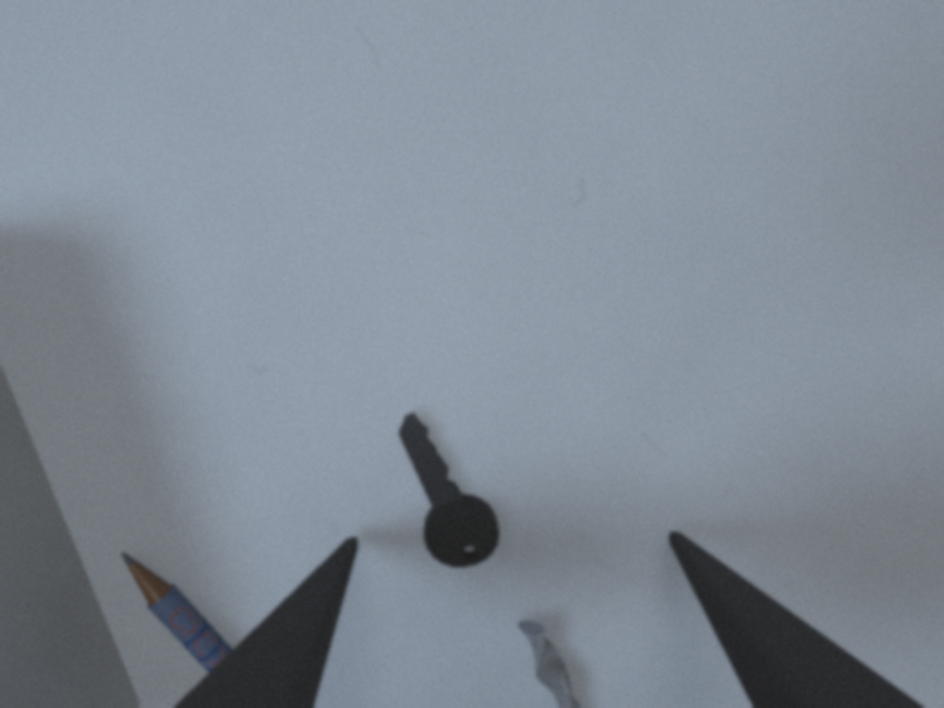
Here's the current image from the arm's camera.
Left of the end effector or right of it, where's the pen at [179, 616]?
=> Left.
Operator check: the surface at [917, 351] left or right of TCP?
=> Right.
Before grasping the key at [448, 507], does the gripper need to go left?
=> Yes.
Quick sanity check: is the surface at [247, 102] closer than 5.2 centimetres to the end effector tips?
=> No.
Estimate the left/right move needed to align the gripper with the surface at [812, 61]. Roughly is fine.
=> Right 6 centimetres.
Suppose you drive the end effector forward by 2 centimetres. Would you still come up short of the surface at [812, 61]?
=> No.
